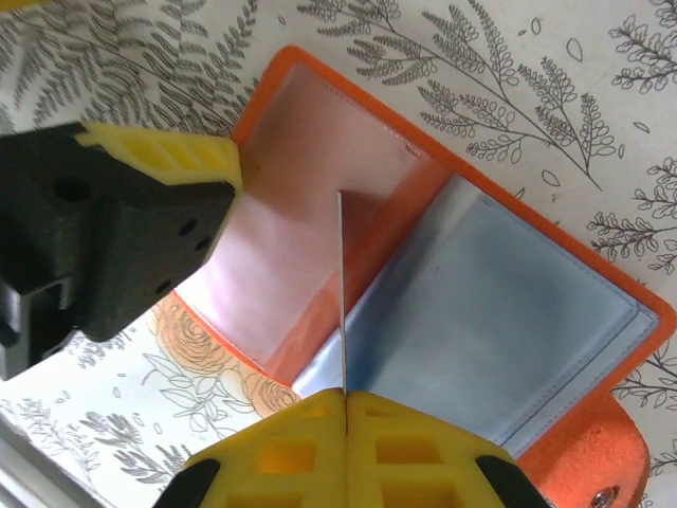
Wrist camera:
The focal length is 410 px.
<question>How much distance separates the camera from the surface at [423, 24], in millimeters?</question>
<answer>128 millimeters</answer>
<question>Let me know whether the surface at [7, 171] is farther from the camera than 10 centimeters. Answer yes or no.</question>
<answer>no</answer>
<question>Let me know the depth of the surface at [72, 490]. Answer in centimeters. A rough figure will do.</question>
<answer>20 centimeters</answer>
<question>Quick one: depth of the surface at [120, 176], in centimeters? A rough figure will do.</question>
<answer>8 centimeters</answer>
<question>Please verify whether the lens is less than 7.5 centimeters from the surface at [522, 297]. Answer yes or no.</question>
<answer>no</answer>
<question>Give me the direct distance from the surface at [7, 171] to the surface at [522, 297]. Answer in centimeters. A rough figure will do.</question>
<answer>13 centimeters</answer>
